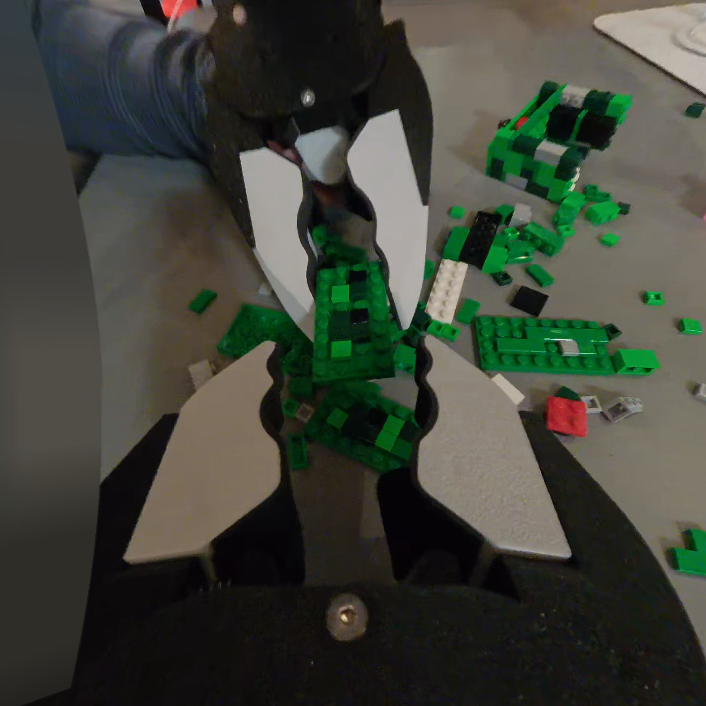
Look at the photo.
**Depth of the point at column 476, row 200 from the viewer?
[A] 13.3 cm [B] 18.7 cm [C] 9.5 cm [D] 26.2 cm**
D

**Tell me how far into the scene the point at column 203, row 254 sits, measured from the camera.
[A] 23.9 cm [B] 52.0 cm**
A

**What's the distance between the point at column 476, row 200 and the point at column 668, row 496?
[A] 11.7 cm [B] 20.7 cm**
B

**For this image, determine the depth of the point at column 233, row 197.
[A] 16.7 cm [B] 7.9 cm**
A

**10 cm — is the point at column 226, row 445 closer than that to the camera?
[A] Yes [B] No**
A

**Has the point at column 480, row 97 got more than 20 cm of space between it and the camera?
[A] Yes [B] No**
A

